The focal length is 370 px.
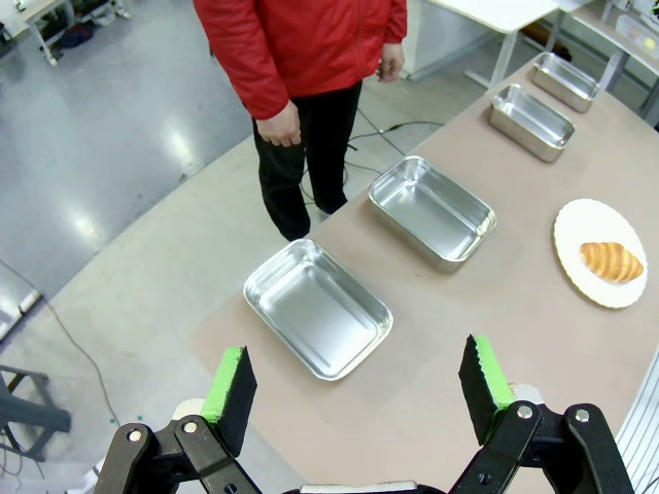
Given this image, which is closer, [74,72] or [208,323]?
[208,323]

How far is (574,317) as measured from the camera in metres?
0.51

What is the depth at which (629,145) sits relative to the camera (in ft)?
2.30

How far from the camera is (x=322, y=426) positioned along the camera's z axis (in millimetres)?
453

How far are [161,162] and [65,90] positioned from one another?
166.0cm

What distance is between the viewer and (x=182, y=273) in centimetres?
156.0

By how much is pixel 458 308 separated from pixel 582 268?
24.7 cm

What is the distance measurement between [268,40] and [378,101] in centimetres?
152.0

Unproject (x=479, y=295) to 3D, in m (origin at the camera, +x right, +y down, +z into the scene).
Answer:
(0.227, 0.066, 0.534)

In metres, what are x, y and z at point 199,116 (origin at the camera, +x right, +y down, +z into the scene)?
(-0.779, -0.813, 2.045)

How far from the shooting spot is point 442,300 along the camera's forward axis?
21.01 inches

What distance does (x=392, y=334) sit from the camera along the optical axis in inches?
20.08

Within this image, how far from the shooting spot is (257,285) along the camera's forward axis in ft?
1.66

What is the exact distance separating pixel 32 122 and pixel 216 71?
1653 mm

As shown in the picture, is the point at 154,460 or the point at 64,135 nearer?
the point at 154,460

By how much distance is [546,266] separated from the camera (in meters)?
0.55

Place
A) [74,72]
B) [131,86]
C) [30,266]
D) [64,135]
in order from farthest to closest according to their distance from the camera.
[74,72]
[131,86]
[64,135]
[30,266]

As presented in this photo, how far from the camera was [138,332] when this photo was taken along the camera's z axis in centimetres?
142.9

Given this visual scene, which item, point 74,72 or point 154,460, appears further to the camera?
point 74,72

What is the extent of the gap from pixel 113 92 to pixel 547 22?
142.91 inches

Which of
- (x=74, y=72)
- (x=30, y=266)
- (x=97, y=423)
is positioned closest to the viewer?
(x=97, y=423)

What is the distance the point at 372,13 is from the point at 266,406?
0.78 m

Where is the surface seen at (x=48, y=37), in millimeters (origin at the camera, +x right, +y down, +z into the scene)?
(-3252, -2493, 2901)
